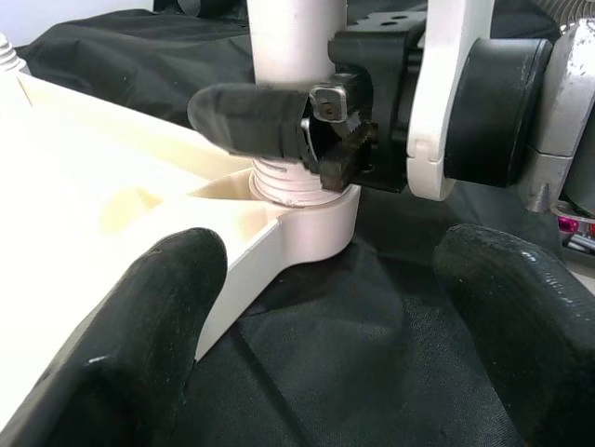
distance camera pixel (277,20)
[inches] It's about 5.4 inches away.
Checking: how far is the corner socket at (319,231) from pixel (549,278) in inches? They're about 4.8 inches apart.
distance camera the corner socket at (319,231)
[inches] The camera is 7.2 inches from the corner socket at (319,231).
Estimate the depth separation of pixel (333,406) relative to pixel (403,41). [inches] 0.9 inches farther.
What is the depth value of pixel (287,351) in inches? 6.3 inches or so.
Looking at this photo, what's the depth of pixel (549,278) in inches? Pixel (549,278) sits about 2.6 inches away.
